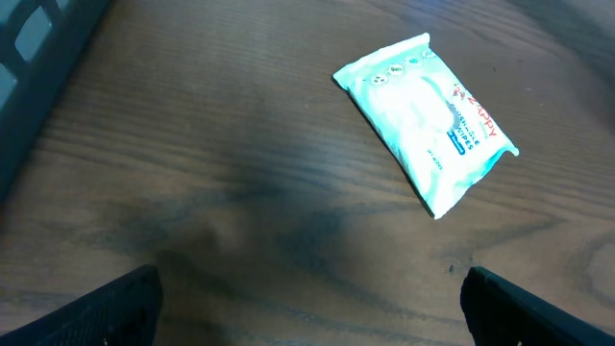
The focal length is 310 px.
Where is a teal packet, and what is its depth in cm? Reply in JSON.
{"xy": [447, 142], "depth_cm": 20.3}
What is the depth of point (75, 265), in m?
0.159
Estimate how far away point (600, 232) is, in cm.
24.8
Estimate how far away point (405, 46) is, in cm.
24.2
